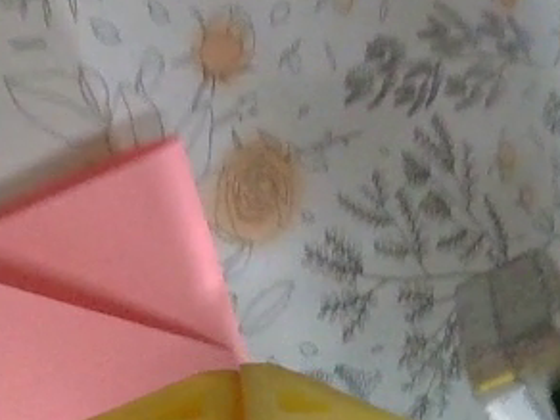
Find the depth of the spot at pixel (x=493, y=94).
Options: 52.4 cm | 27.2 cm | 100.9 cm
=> 27.2 cm
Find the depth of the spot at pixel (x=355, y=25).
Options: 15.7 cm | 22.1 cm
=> 22.1 cm
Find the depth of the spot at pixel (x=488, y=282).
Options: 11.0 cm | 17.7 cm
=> 17.7 cm
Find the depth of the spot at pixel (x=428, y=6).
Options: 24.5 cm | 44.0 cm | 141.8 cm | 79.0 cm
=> 24.5 cm
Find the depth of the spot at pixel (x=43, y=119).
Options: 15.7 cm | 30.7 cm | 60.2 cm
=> 15.7 cm
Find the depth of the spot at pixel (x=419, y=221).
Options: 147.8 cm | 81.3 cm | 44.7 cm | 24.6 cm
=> 24.6 cm
